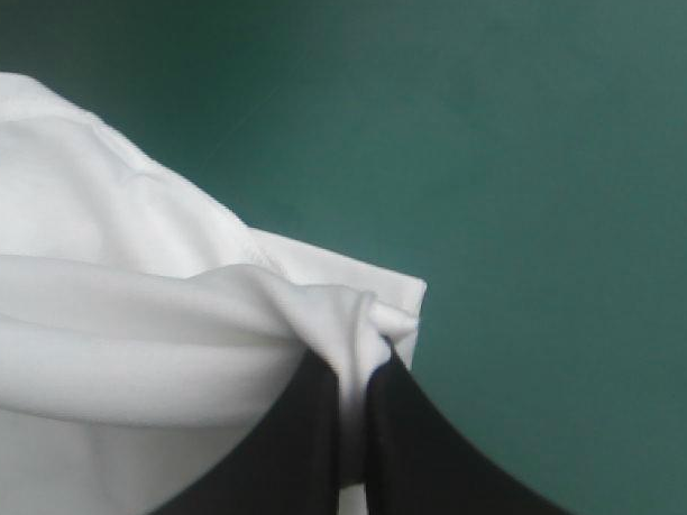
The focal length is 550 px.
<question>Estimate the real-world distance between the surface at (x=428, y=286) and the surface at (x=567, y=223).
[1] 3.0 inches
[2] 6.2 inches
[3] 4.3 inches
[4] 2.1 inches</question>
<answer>[1]</answer>
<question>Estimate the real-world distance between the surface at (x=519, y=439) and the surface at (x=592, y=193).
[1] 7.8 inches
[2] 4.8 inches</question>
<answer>[2]</answer>
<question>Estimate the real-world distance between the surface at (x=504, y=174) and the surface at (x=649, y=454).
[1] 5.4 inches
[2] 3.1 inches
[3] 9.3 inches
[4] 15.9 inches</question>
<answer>[1]</answer>
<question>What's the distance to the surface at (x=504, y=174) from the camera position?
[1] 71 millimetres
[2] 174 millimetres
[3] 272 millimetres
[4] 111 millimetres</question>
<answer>[3]</answer>
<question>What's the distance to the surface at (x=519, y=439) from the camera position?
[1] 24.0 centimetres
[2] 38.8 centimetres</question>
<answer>[1]</answer>
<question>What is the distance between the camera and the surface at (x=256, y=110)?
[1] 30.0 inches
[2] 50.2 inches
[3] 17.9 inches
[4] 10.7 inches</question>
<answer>[4]</answer>
